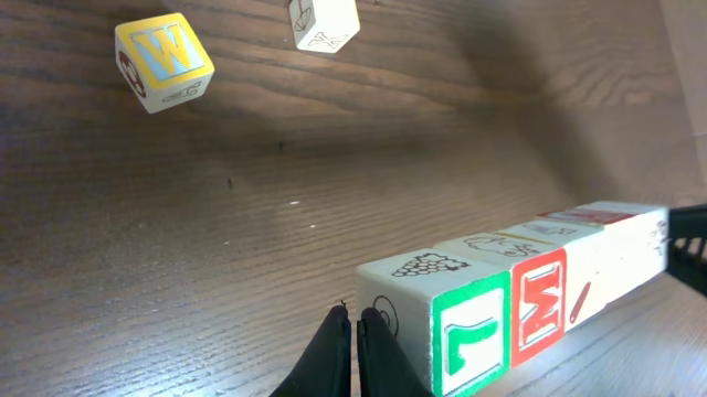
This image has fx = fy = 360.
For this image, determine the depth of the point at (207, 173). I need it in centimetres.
around 18.6 cm

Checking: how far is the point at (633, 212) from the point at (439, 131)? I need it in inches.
around 6.2 in

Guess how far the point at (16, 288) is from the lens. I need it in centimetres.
around 14.1 cm

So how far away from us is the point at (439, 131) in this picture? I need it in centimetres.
around 28.9 cm

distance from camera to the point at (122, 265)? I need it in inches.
around 6.3 in

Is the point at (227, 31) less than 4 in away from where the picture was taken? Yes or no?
no

